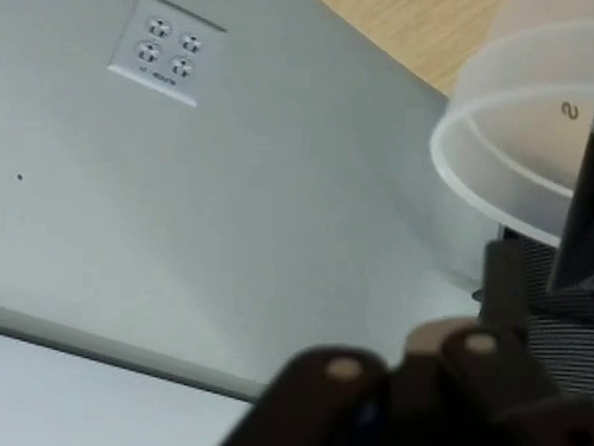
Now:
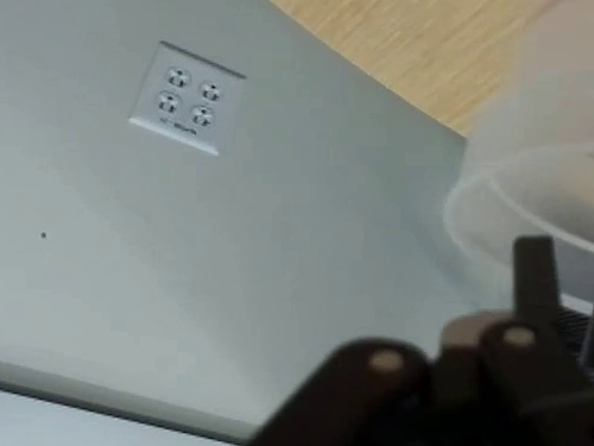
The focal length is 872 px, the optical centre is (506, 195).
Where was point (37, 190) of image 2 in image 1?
[13, 132]
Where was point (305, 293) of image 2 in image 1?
[277, 246]
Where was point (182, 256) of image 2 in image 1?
[156, 204]
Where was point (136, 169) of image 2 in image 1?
[112, 116]
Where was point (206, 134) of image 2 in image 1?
[185, 86]
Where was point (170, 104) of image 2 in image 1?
[150, 53]
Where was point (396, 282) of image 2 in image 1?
[366, 240]
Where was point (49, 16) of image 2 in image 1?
out of view
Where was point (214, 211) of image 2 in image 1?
[189, 161]
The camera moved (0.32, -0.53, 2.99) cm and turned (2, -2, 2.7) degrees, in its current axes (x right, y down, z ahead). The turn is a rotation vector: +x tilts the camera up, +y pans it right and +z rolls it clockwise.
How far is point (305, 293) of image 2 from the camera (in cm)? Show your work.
In image 1: (277, 246)
Lens distortion: small
Corrected for the turn = (277, 246) rotated by (-2, 2, -2.7) degrees = (312, 286)
Shift in x = 312 − 305 = 7 px, too small to triangulate
Depth by eye ≈ 121.3 cm
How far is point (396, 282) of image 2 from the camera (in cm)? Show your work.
In image 1: (366, 240)
Lens distortion: small
Corrected for the turn = (366, 240) rotated by (-2, 2, -2.7) degrees = (400, 276)
Shift in y = 276 − 282 = -6 px, too small to triangulate
Depth by eye ≈ 128.9 cm
